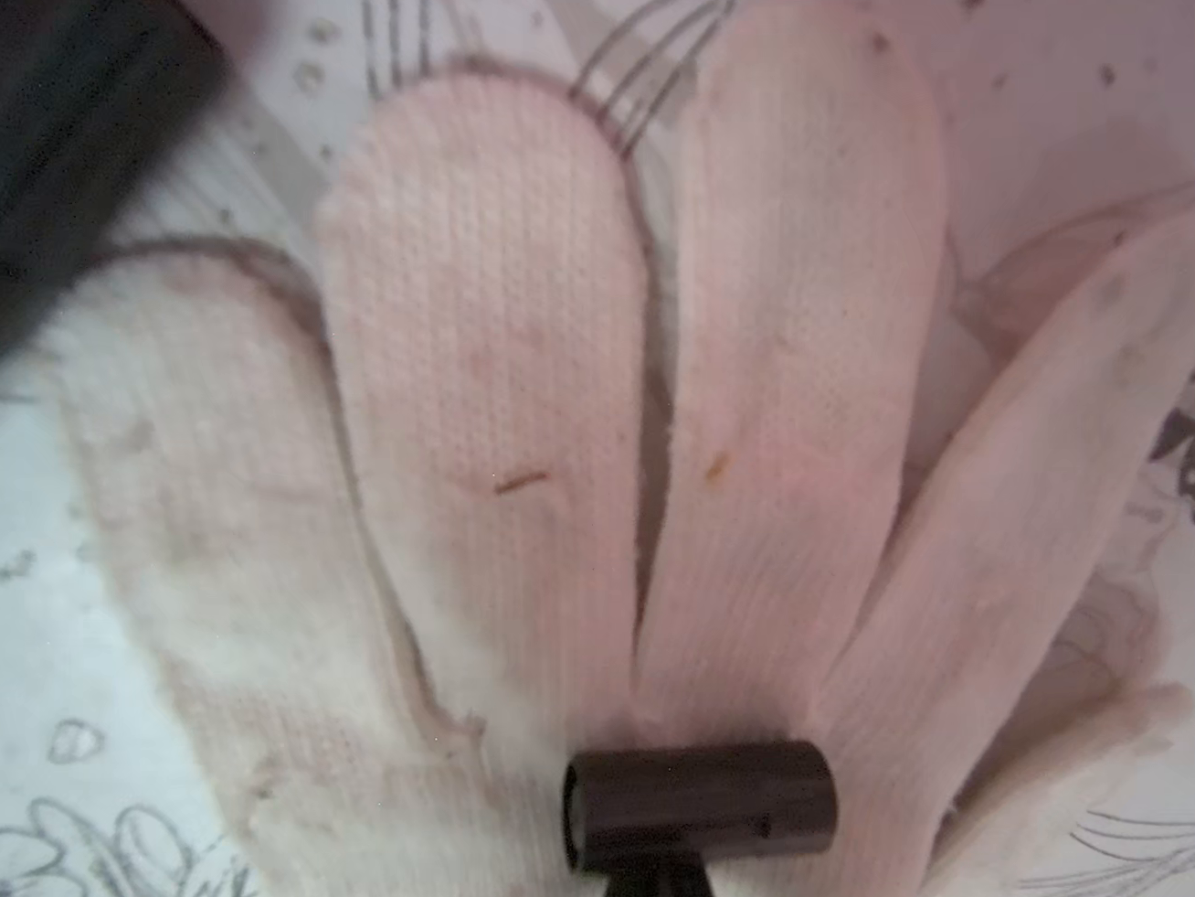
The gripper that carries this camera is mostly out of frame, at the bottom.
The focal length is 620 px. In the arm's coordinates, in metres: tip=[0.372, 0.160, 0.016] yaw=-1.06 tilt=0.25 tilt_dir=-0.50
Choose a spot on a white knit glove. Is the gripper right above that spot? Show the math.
White knit glove: at (366, 503)
Where the gripper would land: (650, 840)
Gap right in the picture ~ -0.034 m
Gap up in the picture ~ 0.057 m
Picture right, in the arm's axes = (cos(yaw), sin(yaw)) = (cos(-1.06), sin(-1.06)) = (0.489, -0.872)
Picture up, in the arm's axes = (-sin(yaw), cos(yaw)) = (0.872, 0.489)
Move = gap right * picture right + gap up * picture up = -0.034 * (0.489, -0.872) + 0.057 * (0.872, 0.489) = (0.033, 0.058) m
Goal = tip + move = (0.372, 0.160) + (0.033, 0.058) = (0.405, 0.218) m
Length of the move = sqrt(0.033**2 + 0.058**2) = 0.067 m
Lined up (within 0.02 m)? 0.067 >= 0.02, so no
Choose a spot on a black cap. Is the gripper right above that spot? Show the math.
Black cap: at (61, 72)
Where the gripper would land: (650, 840)
Gap right in the picture ~ -0.052 m
Gap up in the picture ~ 0.094 m
Picture right, in the arm's axes = (cos(yaw), sin(yaw)) = (cos(-1.06), sin(-1.06)) = (0.489, -0.872)
Picture up, in the arm's axes = (-sin(yaw), cos(yaw)) = (0.872, 0.489)
Move = gap right * picture right + gap up * picture up = -0.052 * (0.489, -0.872) + 0.094 * (0.872, 0.489) = (0.057, 0.091) m
Goal = tip + move = (0.372, 0.160) + (0.057, 0.091) = (0.429, 0.251) m
Length of the move = sqrt(0.057**2 + 0.091**2) = 0.107 m
Lined up (within 0.02 m)? 0.107 >= 0.02, so no
